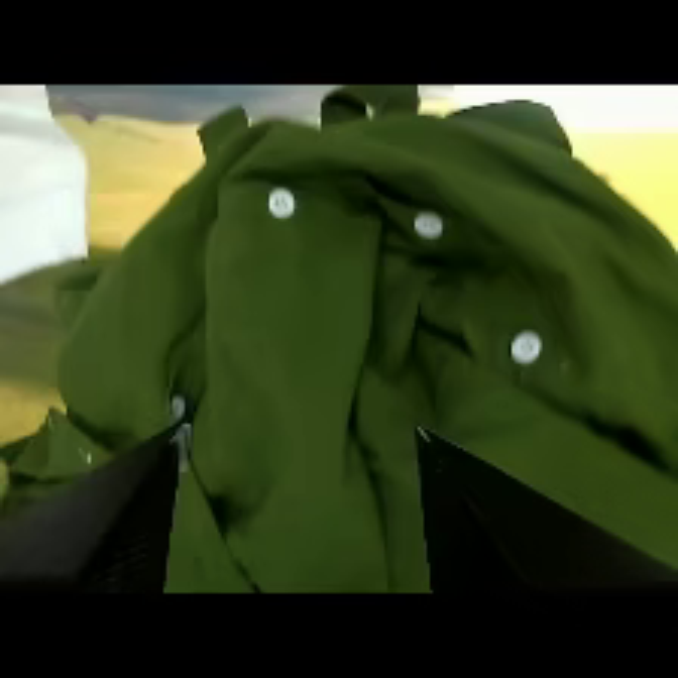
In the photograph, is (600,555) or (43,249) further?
(43,249)

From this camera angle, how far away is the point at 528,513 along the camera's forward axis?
0.11 metres

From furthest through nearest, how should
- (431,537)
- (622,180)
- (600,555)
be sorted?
(622,180), (431,537), (600,555)

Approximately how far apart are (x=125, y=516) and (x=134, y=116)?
373 mm

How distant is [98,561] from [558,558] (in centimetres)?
6.8

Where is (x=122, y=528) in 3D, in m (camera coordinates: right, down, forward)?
(-0.029, 0.026, 0.117)

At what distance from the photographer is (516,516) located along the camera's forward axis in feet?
0.35

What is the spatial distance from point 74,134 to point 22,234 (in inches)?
2.88

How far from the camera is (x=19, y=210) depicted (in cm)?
45.9

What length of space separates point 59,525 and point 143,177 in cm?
35.4

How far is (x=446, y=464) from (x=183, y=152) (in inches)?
13.56

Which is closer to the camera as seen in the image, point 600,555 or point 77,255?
point 600,555

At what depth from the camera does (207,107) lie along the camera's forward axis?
1.370 ft

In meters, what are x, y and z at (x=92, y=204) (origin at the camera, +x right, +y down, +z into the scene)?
(-0.129, -0.110, 0.445)

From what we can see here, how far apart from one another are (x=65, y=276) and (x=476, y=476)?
1.221 ft

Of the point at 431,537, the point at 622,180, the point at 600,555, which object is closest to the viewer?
the point at 600,555

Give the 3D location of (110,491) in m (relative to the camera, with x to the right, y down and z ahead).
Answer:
(-0.033, 0.021, 0.123)

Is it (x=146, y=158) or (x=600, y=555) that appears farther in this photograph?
(x=146, y=158)

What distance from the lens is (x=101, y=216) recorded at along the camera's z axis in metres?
0.44

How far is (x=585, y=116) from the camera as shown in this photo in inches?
14.19

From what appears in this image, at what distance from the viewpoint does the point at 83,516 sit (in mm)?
117

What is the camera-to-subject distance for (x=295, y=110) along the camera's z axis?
402 millimetres

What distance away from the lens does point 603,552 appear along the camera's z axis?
0.317ft
